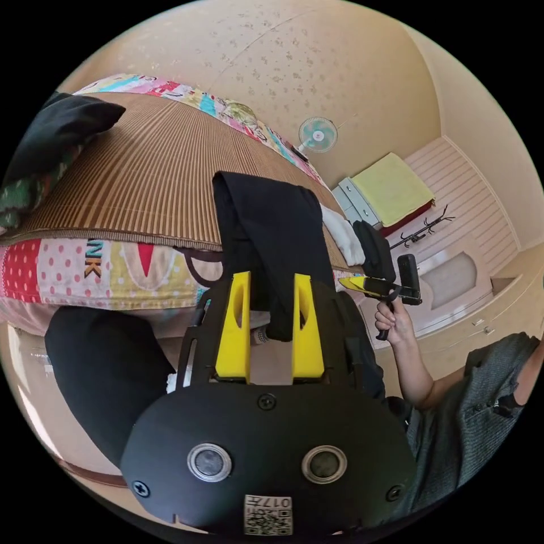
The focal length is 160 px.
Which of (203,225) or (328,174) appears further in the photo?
(328,174)

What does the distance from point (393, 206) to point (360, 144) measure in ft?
3.05

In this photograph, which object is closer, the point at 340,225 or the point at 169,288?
the point at 169,288

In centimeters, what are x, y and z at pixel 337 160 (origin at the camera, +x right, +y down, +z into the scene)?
(82.7, -156.3, 170.1)

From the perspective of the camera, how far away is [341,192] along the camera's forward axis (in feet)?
6.67

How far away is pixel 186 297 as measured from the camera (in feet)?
0.70

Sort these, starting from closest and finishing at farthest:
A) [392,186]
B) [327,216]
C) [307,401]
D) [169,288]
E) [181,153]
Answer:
[307,401] → [169,288] → [181,153] → [327,216] → [392,186]

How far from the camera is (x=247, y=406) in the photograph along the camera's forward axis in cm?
4.4

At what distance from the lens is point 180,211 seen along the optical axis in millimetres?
221

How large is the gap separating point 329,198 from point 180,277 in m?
1.22

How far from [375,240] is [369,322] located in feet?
6.13

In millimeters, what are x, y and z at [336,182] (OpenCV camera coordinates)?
(932, -1444, 2074)

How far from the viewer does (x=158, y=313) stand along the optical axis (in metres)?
0.20

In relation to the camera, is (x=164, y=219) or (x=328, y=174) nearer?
(x=164, y=219)

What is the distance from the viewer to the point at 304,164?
48.09 inches

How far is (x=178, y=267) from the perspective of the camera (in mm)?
197

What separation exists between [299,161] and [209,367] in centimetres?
153.8

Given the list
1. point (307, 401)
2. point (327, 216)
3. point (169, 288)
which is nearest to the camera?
point (307, 401)

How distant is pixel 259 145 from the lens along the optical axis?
684 mm

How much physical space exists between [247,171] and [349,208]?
1.99 m

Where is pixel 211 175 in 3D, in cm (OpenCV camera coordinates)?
(-15.2, -24.2, 31.7)

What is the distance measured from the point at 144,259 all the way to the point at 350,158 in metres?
2.50

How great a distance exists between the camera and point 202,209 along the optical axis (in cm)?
25.7
